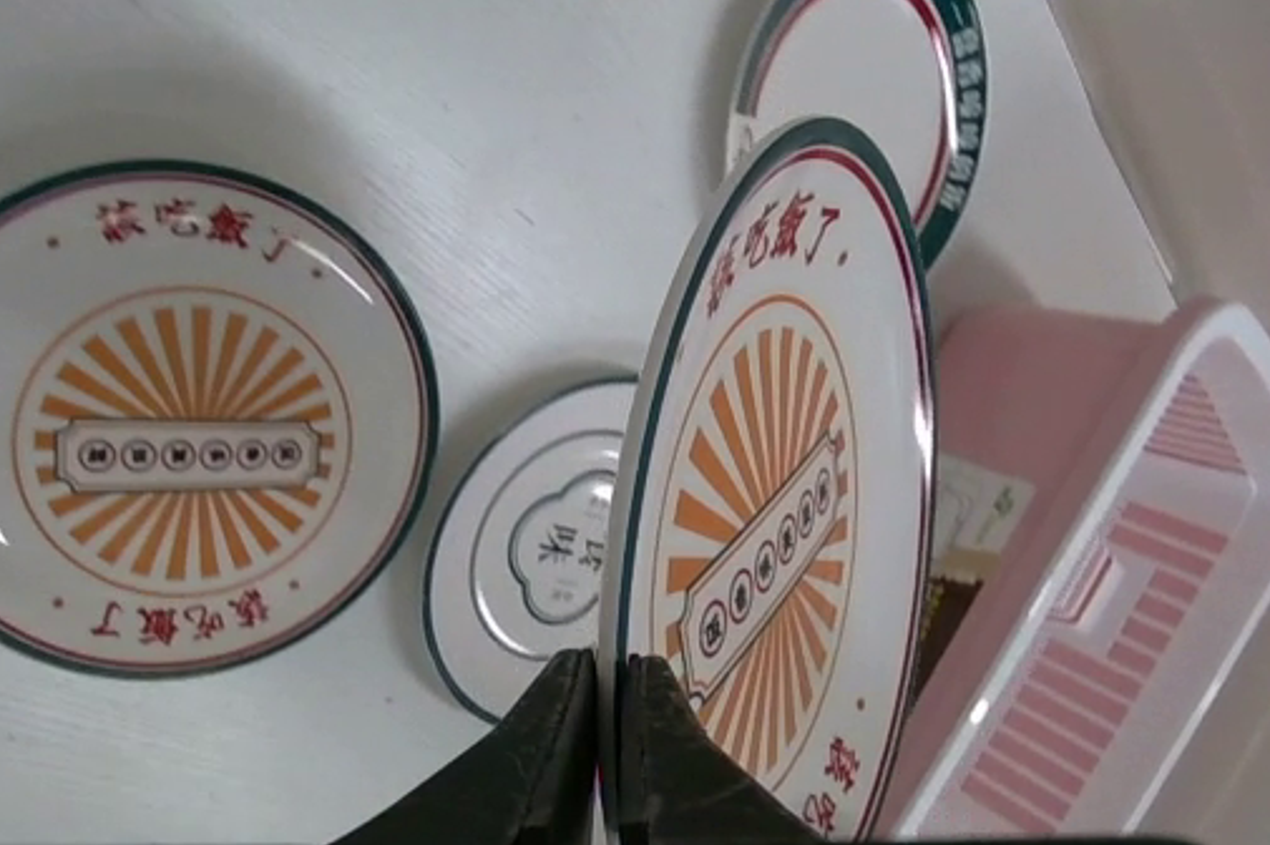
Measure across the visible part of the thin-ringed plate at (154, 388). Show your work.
Real size ≈ 17.5 cm
Edges: (150, 162), (150, 675)
Size in the image = 675 - 162 = 513 px
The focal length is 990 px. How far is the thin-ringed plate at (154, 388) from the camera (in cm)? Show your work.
Depth = focal length · real size / size in the image = 990 · 17.5 / 513 = 33.8 cm
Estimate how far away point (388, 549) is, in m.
0.394
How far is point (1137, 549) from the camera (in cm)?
72.5
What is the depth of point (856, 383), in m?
0.226
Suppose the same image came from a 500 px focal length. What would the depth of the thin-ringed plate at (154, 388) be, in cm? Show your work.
Depth = focal length · real size / size in the image = 500 · 17.5 / 513 = 17.1 cm
